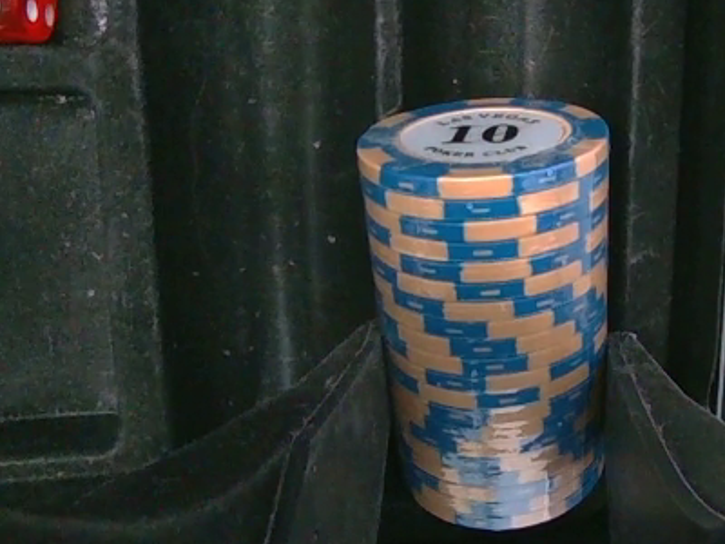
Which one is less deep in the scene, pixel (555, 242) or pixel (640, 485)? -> Pixel (640, 485) sits closer.
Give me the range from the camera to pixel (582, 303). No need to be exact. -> 12 cm.
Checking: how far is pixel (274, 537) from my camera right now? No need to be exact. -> It's roughly 8 cm from the lens.
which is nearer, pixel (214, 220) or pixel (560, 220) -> Pixel (560, 220) is nearer the lens.
